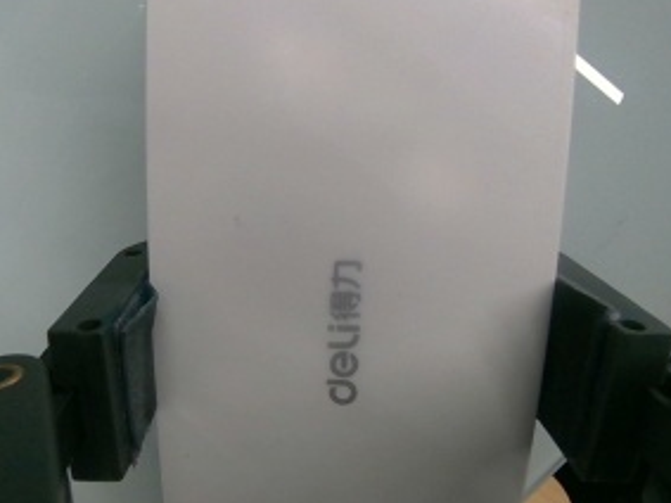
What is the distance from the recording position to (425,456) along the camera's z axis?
0.297 ft

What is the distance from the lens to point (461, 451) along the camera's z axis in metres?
0.091

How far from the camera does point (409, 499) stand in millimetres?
93

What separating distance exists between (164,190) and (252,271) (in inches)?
0.74

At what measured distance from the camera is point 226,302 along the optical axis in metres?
0.083

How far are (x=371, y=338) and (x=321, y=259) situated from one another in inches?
0.61

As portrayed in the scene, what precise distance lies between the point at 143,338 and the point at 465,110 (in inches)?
2.41

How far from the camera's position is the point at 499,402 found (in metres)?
0.089

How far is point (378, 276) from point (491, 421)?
0.032m

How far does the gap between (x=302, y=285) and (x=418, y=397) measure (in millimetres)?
27

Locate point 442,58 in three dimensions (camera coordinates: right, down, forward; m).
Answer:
(0.016, -0.029, 0.080)

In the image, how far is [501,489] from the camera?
0.094 metres

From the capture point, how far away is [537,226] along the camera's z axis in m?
0.084

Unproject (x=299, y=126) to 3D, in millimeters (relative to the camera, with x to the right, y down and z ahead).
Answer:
(-6, -19, 80)

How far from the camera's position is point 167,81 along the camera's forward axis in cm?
7.7

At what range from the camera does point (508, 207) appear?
0.084m

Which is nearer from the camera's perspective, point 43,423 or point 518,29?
point 43,423

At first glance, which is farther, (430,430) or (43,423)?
(430,430)

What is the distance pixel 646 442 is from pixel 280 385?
0.054 m

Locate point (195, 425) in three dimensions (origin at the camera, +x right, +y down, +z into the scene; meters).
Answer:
(-0.024, 0.030, 0.088)
